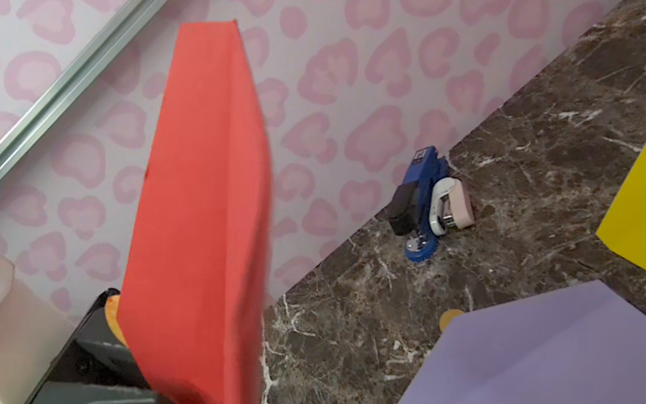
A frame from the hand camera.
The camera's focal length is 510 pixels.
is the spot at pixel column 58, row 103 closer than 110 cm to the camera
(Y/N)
Y
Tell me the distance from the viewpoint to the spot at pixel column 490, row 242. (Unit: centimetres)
roughly 57.7 cm
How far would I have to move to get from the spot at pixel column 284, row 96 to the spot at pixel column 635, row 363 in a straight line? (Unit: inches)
roughly 17.7 in
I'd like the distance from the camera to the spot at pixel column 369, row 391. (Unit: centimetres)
roughly 53.7 cm
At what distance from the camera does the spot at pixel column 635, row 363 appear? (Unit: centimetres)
roughly 42.3 cm
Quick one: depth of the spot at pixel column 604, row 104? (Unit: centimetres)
roughly 61.4 cm
